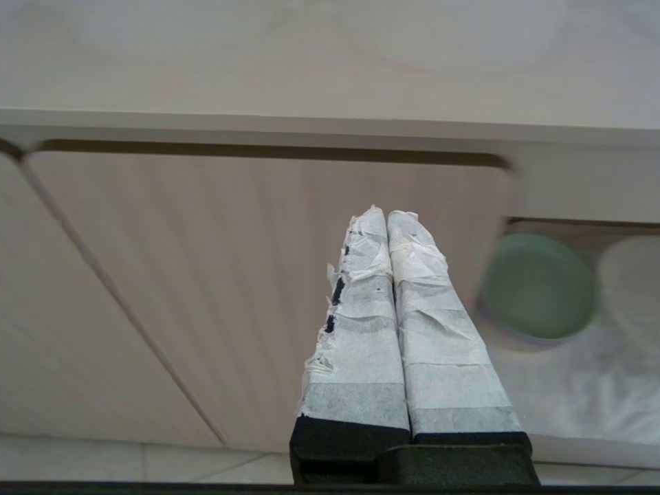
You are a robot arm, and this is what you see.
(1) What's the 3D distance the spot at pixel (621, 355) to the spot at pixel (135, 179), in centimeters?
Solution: 70.2
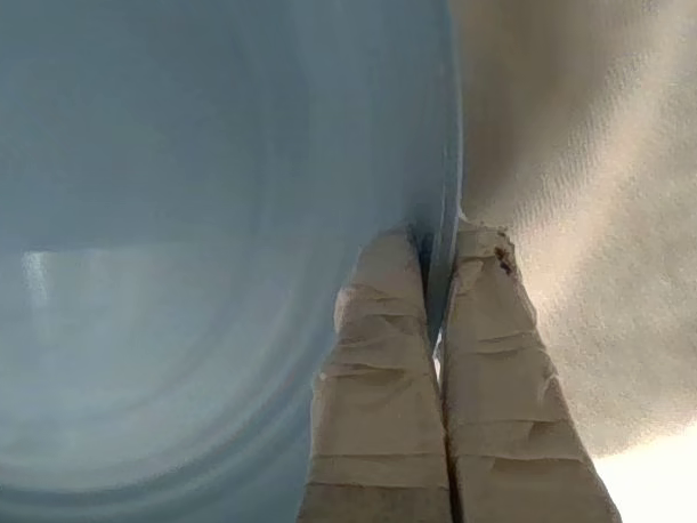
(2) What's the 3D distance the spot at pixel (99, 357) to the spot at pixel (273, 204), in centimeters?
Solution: 6.5
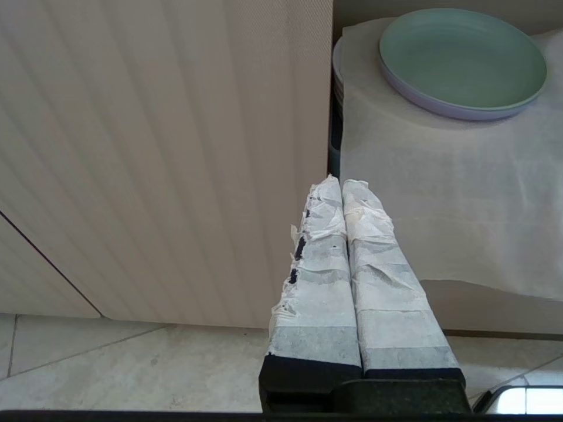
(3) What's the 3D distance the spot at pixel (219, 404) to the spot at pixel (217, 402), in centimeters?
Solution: 0.4
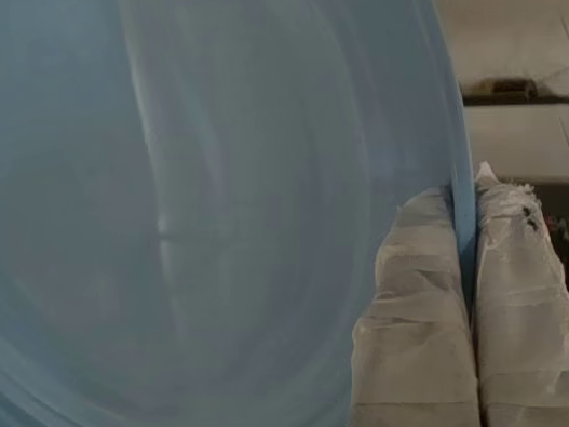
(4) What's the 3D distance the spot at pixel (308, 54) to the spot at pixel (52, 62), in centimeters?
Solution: 7.5
